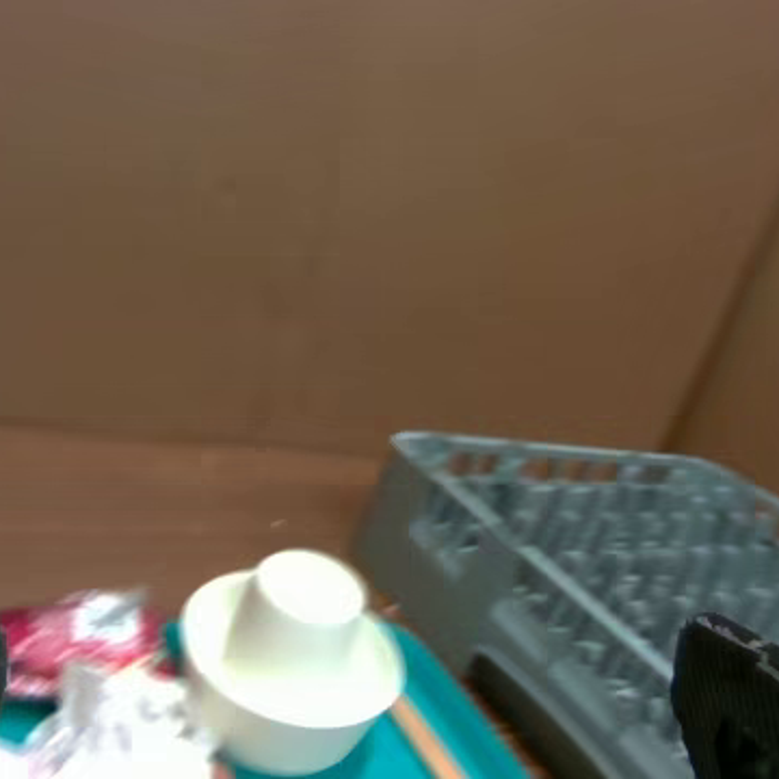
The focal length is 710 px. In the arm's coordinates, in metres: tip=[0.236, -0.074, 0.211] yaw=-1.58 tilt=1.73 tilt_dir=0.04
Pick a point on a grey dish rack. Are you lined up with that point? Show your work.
Grey dish rack: at (516, 583)
Where the gripper would land if lowered straight down: below the picture
Error right in the picture ≈ 0.164 m
Error up in the picture ≈ 0.308 m
Picture right, in the arm's axes = (cos(yaw), sin(yaw)) = (cos(-1.58), sin(-1.58)) = (-0.009, -1.000)
Picture up, in the arm's axes = (-sin(yaw), cos(yaw)) = (1.000, -0.009)
Move = error right × picture right + error up × picture up = 0.164 × (-0.009, -1.000) + 0.308 × (1.000, -0.009) = (0.307, -0.167) m
Target = tip + move = (0.236, -0.074) + (0.307, -0.167) = (0.543, -0.241) m
Distance to move = √(0.307² + (-0.167)²) = 0.349 m
Lined up (within 0.02 m)? 0.349 ≥ 0.02, so no
